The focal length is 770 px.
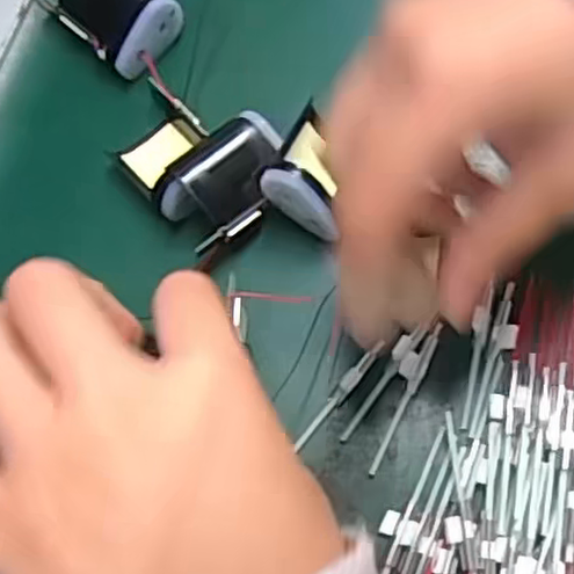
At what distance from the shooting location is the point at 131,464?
0.521ft

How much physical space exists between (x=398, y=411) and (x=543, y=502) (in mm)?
59

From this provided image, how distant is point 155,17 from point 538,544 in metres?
0.248

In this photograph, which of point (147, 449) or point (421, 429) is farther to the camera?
point (421, 429)

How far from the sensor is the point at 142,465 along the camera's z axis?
15.9cm

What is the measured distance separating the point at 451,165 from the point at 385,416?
4.59 inches

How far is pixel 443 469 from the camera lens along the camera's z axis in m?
0.258

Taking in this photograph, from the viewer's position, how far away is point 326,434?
0.269 metres

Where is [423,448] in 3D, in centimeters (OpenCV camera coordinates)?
(4.9, 5.7, 26.7)

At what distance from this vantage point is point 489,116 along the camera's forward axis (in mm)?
174

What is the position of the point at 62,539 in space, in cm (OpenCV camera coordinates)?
(-4.4, 5.1, 15.4)

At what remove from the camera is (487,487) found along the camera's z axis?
9.93 inches

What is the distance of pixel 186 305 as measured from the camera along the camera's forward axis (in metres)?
0.192

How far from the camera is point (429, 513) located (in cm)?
25.2

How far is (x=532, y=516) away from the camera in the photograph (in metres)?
0.243

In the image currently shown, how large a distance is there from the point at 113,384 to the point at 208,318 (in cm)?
2.9

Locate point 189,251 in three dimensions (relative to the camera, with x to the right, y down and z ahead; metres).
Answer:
(-0.037, -0.013, 0.306)

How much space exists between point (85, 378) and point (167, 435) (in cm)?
2.3

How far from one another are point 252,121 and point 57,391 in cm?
15.7
